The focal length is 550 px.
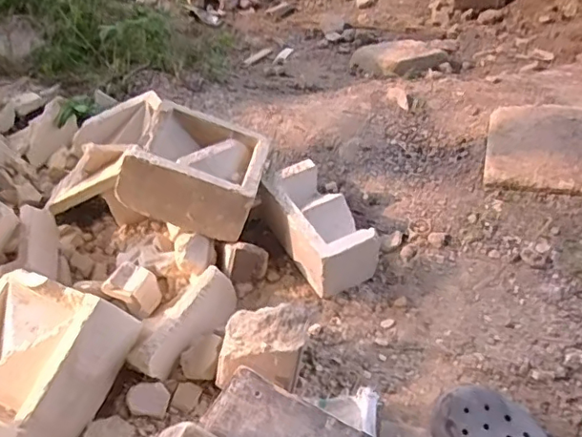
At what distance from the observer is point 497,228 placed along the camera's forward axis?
0.88 metres

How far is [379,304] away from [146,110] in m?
0.57

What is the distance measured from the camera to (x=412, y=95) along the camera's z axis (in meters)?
1.20

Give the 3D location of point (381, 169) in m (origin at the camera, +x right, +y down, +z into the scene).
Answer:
(0.166, -0.091, 1.007)

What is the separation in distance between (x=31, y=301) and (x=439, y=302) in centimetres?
57.8

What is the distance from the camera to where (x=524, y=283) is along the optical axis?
81.0 centimetres

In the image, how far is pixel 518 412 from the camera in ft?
2.04

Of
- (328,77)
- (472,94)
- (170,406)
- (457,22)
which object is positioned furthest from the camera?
(457,22)

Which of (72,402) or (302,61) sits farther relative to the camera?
(302,61)

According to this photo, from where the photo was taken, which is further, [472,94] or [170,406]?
[472,94]

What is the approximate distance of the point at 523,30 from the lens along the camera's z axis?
1656 mm

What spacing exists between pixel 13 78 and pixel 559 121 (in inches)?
46.86

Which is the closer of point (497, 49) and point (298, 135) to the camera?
point (298, 135)

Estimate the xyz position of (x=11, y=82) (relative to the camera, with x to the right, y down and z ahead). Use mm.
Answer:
(-641, -312, 1255)

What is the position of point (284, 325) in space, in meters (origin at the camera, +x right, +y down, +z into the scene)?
(-0.008, 0.137, 0.699)

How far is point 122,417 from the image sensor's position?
0.70 metres

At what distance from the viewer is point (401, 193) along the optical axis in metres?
0.96

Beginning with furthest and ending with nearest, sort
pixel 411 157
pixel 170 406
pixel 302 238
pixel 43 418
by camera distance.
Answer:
pixel 411 157 → pixel 302 238 → pixel 170 406 → pixel 43 418

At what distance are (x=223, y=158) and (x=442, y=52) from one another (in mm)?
924

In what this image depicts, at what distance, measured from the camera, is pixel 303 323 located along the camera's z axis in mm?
702

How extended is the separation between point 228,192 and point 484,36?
121.4cm

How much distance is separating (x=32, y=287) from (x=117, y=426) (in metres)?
0.22

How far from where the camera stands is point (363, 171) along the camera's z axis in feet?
3.27
